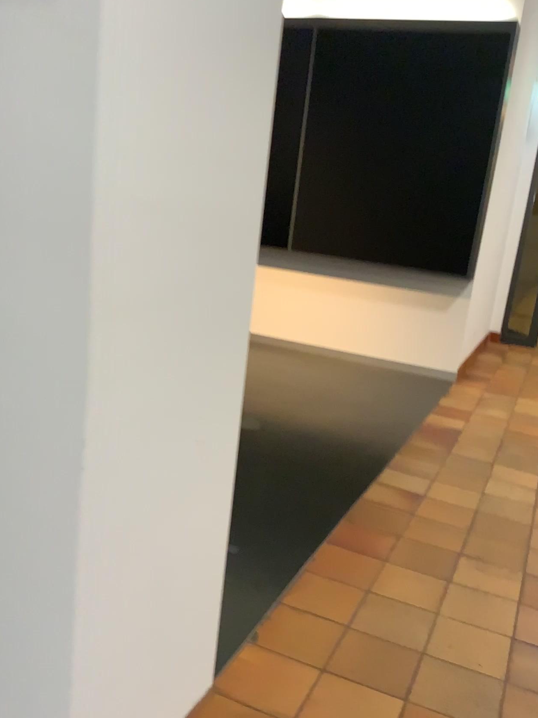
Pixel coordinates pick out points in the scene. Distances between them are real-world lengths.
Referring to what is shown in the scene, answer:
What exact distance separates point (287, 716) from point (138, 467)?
2.97ft

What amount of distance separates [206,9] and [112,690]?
52.6 inches

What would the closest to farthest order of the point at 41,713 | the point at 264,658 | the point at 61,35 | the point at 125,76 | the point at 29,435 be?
1. the point at 61,35
2. the point at 125,76
3. the point at 29,435
4. the point at 41,713
5. the point at 264,658

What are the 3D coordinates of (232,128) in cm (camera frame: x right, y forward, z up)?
(-7, 140, 47)

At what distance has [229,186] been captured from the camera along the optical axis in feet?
4.75

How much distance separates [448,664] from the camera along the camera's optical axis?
2.05 m

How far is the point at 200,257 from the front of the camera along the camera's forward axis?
1.40 m

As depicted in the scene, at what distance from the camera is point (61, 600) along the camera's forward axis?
47.7 inches

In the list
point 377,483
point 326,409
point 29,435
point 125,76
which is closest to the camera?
point 125,76

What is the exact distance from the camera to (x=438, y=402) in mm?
4703

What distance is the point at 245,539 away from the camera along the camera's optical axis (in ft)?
8.82

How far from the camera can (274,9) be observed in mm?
1427

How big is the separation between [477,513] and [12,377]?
250 centimetres

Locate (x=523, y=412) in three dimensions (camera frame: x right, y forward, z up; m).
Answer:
(1.75, 4.72, -0.37)

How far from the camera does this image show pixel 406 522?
2947mm

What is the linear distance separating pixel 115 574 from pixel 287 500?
1787mm

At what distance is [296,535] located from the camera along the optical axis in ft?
9.05

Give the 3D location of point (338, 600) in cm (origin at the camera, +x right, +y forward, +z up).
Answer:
(24, 232, -82)

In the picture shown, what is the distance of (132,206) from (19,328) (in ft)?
0.90

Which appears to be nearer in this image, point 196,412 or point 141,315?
point 141,315

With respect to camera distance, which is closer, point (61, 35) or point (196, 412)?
point (61, 35)

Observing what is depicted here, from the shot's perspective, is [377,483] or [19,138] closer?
[19,138]

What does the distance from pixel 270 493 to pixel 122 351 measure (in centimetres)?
203
